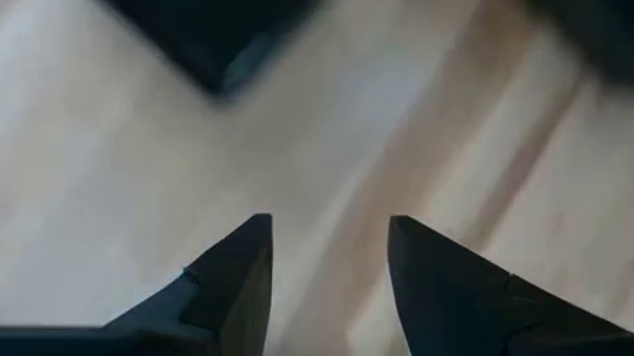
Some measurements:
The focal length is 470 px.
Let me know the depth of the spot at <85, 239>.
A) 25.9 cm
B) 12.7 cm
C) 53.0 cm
A)
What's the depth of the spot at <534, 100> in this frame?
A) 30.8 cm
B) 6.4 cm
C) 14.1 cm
A)
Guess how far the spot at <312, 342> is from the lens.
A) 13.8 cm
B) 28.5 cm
B)
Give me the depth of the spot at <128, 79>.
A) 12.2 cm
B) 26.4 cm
B)
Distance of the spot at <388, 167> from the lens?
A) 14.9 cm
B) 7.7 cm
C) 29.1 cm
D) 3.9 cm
C)
